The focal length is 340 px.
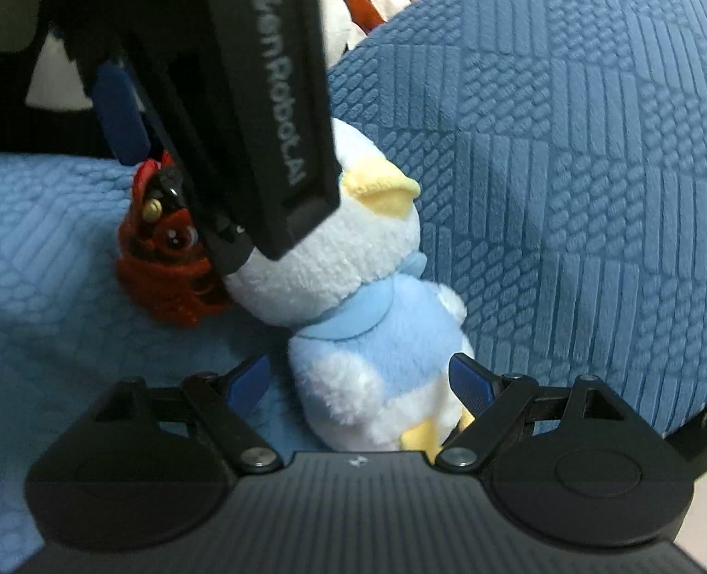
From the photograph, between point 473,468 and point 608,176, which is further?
point 608,176

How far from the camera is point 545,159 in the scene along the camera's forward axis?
140 millimetres

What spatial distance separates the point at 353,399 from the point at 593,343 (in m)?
0.119

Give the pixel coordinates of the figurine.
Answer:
(169,249)

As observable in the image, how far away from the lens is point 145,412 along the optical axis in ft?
0.223

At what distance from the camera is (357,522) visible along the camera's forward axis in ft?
0.139

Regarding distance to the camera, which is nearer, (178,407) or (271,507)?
(271,507)

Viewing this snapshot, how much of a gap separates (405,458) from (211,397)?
52mm

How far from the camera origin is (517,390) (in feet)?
0.271

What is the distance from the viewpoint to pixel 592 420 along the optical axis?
0.058m

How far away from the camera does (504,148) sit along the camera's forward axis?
0.489ft

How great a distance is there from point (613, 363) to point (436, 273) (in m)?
0.106

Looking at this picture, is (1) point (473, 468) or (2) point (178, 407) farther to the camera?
(2) point (178, 407)

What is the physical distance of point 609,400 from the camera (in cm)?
6.7

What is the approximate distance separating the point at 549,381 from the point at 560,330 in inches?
1.07

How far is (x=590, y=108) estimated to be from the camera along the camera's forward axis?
12.5 cm

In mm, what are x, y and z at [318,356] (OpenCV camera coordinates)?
(-15, 31, 147)

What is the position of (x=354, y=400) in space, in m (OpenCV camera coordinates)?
(0.000, 0.049, 0.142)
